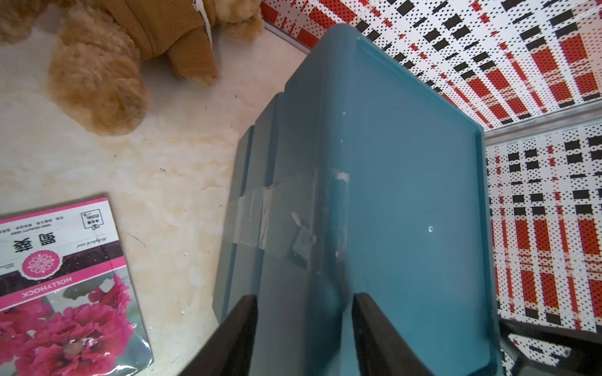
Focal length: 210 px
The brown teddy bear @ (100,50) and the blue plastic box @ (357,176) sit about 22.8 centimeters from each other.
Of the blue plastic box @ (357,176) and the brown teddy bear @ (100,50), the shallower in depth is the blue plastic box.
